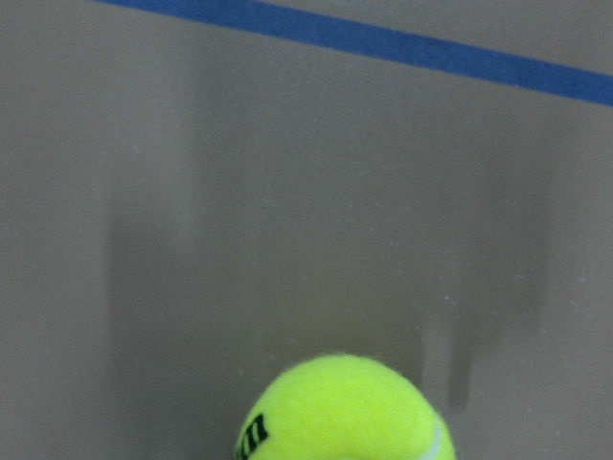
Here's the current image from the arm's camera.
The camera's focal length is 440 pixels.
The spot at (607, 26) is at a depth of fifteen centimetres.
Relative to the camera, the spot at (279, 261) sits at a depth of sixteen centimetres.
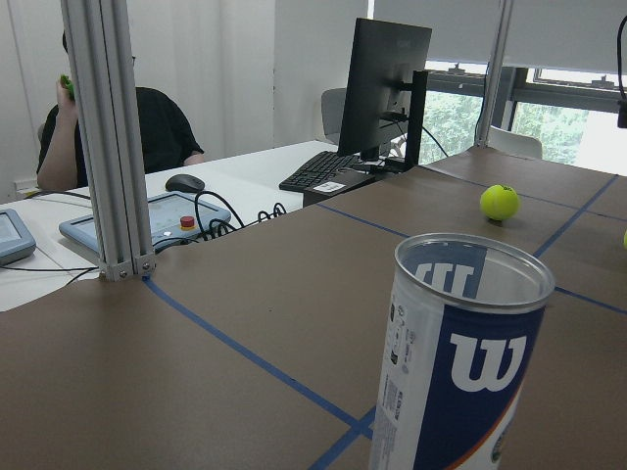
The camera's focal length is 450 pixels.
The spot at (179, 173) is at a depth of one hundred thirty-eight centimetres.
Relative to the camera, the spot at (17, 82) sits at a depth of two hundred three centimetres.
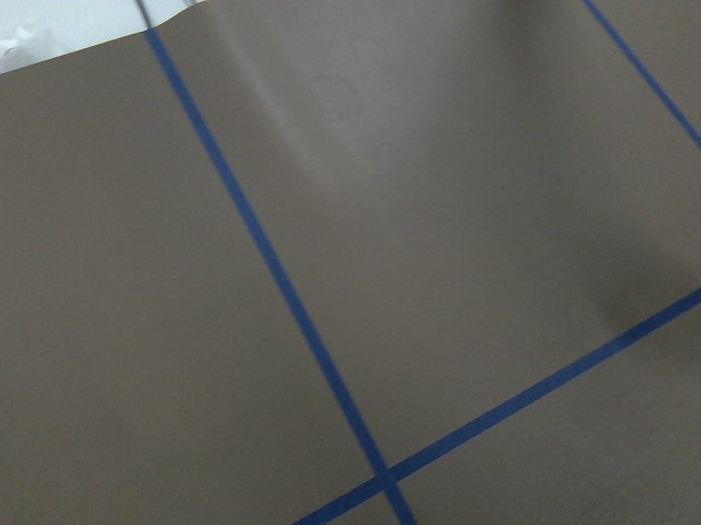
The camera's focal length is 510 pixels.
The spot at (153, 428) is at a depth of thirty-three centimetres.
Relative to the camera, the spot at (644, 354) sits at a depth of thirty-nine centimetres.
